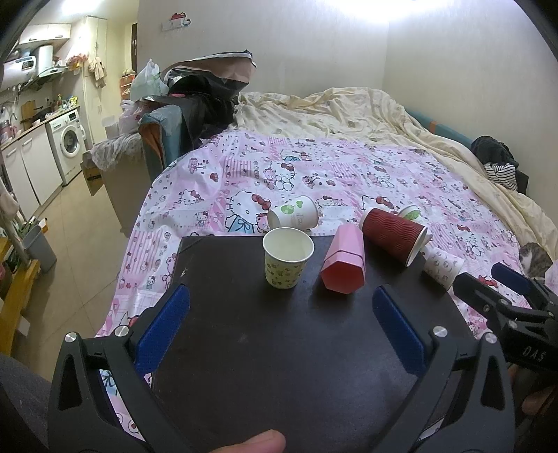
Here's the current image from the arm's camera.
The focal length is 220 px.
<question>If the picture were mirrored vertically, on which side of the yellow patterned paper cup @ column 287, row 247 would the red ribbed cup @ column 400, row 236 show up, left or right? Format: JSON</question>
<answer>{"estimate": "right"}</answer>
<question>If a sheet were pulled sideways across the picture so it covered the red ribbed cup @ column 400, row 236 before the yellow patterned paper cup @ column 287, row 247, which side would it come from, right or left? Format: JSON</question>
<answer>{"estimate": "right"}</answer>
